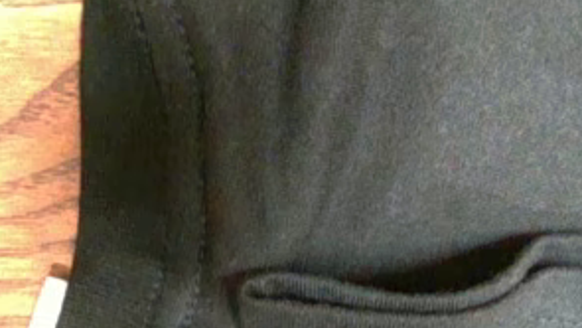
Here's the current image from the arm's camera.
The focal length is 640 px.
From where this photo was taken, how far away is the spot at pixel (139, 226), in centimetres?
Estimated at 12.5 centimetres.

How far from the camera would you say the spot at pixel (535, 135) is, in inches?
Roughly 4.9 inches from the viewpoint.

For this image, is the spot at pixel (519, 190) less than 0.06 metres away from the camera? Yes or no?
No

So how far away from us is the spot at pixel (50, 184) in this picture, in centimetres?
The spot at pixel (50, 184) sits about 12.8 centimetres away.

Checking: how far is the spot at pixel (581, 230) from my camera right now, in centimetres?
It's 12.8 centimetres away.

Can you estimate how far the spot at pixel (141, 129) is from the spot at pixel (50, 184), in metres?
~0.023 metres

